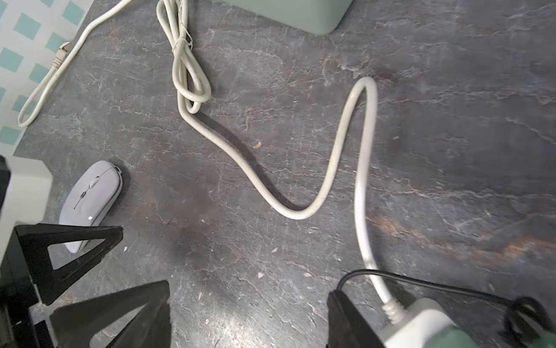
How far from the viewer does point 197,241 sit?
286 millimetres

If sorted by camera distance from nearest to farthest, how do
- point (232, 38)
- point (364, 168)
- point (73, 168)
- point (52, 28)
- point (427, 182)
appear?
1. point (364, 168)
2. point (427, 182)
3. point (232, 38)
4. point (73, 168)
5. point (52, 28)

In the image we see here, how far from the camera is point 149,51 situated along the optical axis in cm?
35.5

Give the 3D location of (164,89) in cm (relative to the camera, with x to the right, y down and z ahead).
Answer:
(-14.2, -9.8, 33.6)

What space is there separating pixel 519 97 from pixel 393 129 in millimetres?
83

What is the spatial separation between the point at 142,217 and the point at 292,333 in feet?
0.64

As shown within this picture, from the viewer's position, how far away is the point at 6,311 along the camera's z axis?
15.2 centimetres

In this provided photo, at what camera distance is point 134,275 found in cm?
30.4

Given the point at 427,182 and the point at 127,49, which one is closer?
the point at 427,182

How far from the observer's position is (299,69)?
0.28 metres

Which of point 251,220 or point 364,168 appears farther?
point 251,220

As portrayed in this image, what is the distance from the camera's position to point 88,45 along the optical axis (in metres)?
0.41

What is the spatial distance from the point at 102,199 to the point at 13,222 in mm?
183

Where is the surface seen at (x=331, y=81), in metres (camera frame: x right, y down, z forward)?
(0.048, -0.081, 0.270)

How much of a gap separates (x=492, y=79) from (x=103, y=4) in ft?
1.66

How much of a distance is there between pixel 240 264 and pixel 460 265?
169 mm

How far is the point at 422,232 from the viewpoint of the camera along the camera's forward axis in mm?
229

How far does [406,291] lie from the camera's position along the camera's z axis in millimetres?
225

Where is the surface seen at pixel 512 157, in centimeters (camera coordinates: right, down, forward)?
(16.2, -1.2, 22.1)

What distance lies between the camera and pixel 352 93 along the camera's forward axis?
0.820 ft

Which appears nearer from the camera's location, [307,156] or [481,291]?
[481,291]

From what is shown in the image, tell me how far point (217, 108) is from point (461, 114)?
0.22 meters

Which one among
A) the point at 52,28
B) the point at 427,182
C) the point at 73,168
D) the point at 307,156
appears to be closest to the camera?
the point at 427,182
